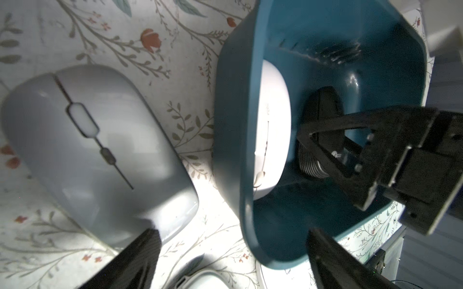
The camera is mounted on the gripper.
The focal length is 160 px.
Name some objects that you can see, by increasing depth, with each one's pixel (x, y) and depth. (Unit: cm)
gray computer mouse: [88, 135]; 7.5 cm
white computer mouse: [274, 127]; 11.7 cm
blue plastic bin: [365, 50]; 16.5 cm

